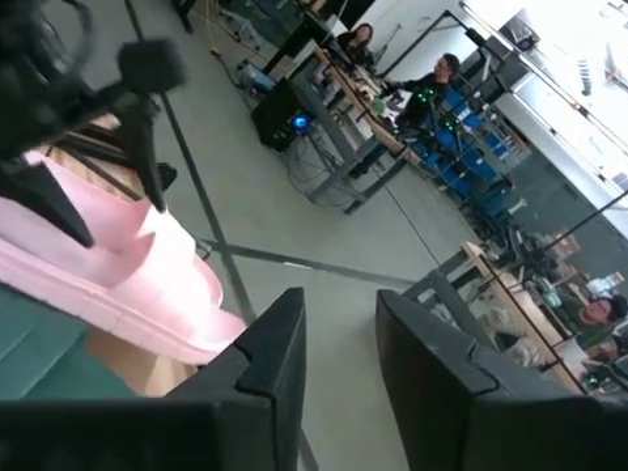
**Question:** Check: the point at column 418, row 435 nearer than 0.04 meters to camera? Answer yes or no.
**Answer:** No.

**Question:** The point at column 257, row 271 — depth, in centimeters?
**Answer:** Around 247.3 centimeters.

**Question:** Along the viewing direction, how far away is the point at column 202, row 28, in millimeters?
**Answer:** It's 4584 millimeters away.

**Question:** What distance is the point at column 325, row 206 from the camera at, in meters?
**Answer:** Looks like 3.783 meters.

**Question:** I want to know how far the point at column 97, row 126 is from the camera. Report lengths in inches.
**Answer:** Approximately 30.8 inches.

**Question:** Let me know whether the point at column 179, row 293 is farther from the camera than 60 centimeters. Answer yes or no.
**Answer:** No.

